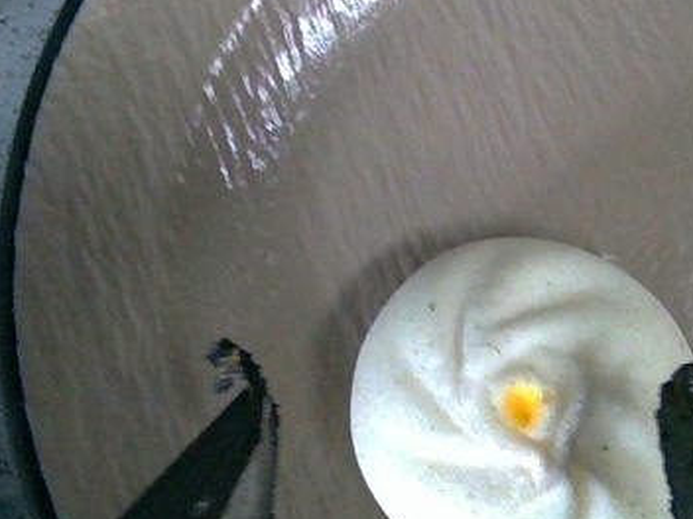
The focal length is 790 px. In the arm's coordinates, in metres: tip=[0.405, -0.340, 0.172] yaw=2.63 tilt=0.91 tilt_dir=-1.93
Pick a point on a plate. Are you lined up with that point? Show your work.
Plate: pixel (672, 18)
Going straight down, the gripper lands at: (465, 421)
Offset right in the image ≈ 0.040 m
Offset up in the image ≈ 0.081 m
Image right, in the arm's axes = (cos(yaw), sin(yaw)) = (cos(2.63), sin(2.63)) = (-0.872, 0.490)
Image up, in the arm's axes = (-sin(yaw), cos(yaw)) = (-0.490, -0.872)
Move = offset right × image right + offset up × image up = 0.040 × (-0.872, 0.490) + 0.081 × (-0.490, -0.872) = (-0.075, -0.051) m
Target = tip + move = (0.405, -0.340) + (-0.075, -0.051) = (0.330, -0.391) m
Length of the move = √((-0.075)² + (-0.051)²) = 0.091 m
Lined up (within 0.02 m)? 0.091 ≥ 0.02, so no
